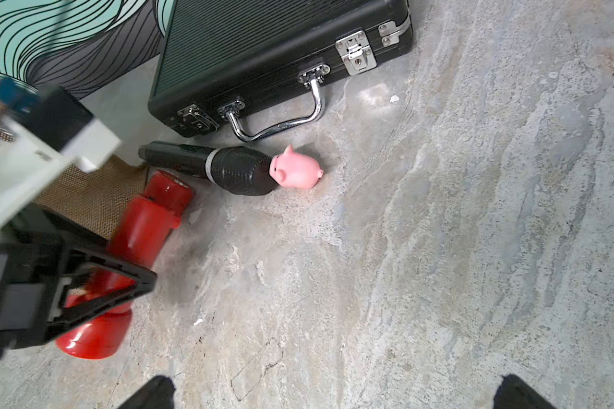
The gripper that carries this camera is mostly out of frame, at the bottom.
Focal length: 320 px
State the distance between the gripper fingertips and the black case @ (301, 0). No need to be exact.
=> 33 cm
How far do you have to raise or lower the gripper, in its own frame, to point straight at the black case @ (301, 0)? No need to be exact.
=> 12 cm up
